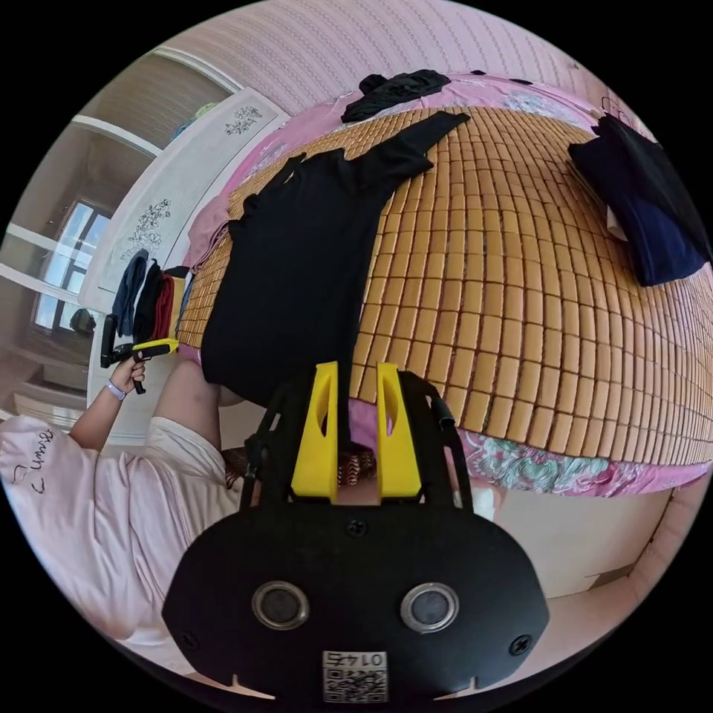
* **point (215,402) depth from viewpoint:** 51.5 cm
* **distant one of point (187,373), point (348,314):** point (187,373)
* **depth diff point (233,281) - point (320,272):** 11.6 cm
* **camera-nearest of point (383,191) and point (238,388):** point (383,191)
* **true distance point (320,272) to point (238,388):** 29.3 cm
